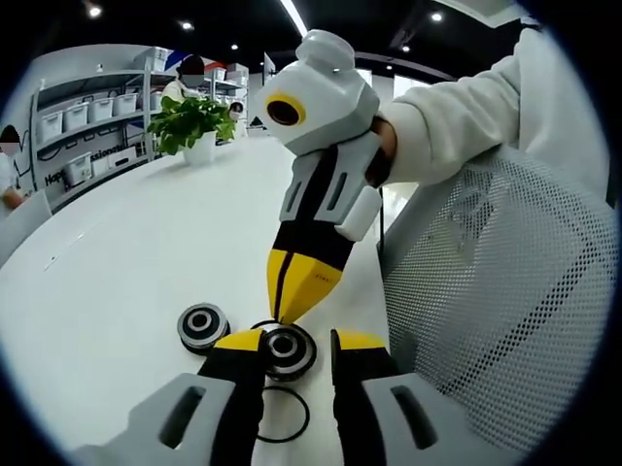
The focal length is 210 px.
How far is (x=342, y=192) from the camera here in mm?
115

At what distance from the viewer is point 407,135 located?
0.148 m

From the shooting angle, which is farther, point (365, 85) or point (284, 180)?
point (284, 180)

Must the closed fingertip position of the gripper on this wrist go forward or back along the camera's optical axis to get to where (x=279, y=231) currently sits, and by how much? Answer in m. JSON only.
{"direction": "forward", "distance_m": 0.037}

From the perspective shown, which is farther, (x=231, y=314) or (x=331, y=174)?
(x=231, y=314)

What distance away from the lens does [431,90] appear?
5.72 inches

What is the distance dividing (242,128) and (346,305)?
2.258m

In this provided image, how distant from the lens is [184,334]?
12.1cm

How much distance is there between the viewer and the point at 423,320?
0.542ft

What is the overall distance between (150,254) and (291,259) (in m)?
0.225

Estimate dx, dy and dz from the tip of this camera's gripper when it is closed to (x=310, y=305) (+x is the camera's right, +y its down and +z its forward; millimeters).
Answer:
(-1, -16, 6)

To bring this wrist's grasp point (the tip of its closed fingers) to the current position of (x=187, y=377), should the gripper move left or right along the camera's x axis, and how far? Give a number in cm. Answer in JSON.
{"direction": "left", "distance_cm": 4.5}

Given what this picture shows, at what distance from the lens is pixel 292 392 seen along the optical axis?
0.109m

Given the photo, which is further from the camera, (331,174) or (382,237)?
(382,237)

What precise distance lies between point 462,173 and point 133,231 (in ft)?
1.642

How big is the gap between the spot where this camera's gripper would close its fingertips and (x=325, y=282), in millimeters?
32

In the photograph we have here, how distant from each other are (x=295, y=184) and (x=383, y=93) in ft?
18.920

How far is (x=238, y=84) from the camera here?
127.70 inches

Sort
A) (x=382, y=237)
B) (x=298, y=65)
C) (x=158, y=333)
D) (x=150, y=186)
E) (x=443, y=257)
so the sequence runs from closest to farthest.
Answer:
(x=298, y=65) → (x=158, y=333) → (x=443, y=257) → (x=382, y=237) → (x=150, y=186)

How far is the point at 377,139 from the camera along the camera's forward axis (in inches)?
4.47

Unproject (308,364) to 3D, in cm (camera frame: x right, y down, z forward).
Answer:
(0.1, 8.4, 11.6)

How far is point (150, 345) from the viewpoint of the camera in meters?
0.120

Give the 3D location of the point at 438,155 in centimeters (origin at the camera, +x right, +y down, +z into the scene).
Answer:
(12.9, -7.9, 15.9)

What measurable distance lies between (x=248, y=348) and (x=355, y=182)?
0.104 meters

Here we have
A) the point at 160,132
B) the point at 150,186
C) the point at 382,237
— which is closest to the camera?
the point at 382,237

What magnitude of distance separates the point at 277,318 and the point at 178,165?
884mm

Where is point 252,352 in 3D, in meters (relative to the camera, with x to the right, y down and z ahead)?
(-0.024, 0.052, 0.080)
